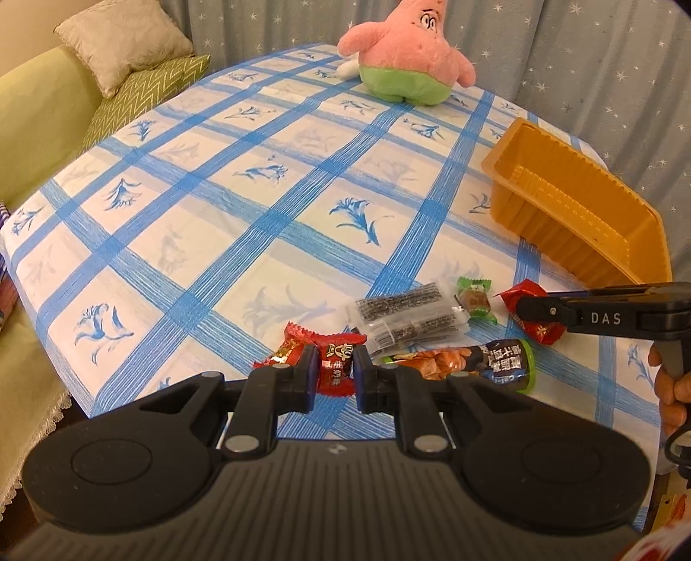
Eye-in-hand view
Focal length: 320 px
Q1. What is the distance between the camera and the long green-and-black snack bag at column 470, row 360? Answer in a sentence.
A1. The long green-and-black snack bag at column 470, row 360 sits about 19.5cm away.

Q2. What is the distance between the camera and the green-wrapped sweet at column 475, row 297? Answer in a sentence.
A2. The green-wrapped sweet at column 475, row 297 sits about 24.3cm away.

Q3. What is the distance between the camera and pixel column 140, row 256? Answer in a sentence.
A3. Pixel column 140, row 256 sits about 25.1cm away.

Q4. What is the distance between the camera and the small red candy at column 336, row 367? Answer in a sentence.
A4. The small red candy at column 336, row 367 sits about 13.7cm away.

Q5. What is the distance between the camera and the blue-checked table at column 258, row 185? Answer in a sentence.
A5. The blue-checked table at column 258, row 185 sits about 32.0cm away.

